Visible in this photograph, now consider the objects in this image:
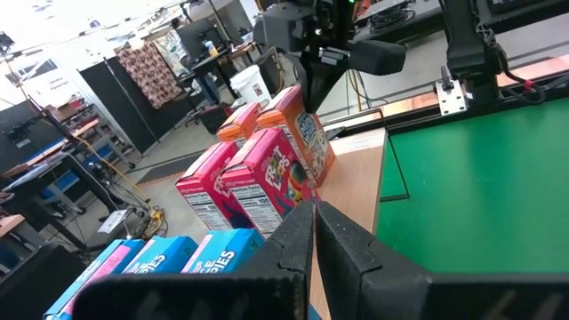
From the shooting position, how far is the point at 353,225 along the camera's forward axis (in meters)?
0.084

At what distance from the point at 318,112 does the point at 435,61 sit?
136.6 centimetres

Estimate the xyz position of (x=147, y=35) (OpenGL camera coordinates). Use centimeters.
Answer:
(-248.6, 226.9, -507.3)

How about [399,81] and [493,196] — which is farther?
[399,81]

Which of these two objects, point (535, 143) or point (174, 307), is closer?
point (174, 307)

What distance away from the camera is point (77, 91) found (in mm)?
4485

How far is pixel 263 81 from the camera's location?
12.902 ft

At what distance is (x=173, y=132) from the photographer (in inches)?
213.33

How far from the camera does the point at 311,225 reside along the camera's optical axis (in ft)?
0.273

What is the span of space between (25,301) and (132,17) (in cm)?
476.8

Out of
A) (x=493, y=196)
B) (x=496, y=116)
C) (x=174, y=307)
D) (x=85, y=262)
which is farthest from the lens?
(x=85, y=262)

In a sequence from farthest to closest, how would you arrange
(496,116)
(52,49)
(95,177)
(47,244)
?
(52,49), (95,177), (47,244), (496,116)

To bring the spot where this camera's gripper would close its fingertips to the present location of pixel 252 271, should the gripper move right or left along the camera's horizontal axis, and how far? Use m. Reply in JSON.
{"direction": "left", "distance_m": 0.017}

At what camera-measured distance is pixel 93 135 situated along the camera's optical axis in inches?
178.56

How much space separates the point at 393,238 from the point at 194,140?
4.416 meters

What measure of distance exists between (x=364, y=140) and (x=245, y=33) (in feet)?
16.710

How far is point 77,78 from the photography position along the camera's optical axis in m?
4.395

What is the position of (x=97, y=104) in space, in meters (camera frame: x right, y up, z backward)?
(-3.042, 0.935, -4.575)

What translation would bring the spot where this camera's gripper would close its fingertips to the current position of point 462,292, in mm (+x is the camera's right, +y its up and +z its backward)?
(12, 3, 74)

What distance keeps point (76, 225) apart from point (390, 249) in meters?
4.428

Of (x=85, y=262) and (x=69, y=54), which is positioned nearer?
(x=85, y=262)

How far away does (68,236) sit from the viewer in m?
2.740

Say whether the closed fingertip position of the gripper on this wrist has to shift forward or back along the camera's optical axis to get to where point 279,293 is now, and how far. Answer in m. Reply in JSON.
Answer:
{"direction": "back", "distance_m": 0.074}

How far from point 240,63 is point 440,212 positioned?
4762mm

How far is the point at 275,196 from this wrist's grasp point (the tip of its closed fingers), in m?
0.161

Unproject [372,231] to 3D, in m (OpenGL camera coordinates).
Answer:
(0.087, -0.070, -0.294)

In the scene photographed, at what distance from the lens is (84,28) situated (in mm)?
4527
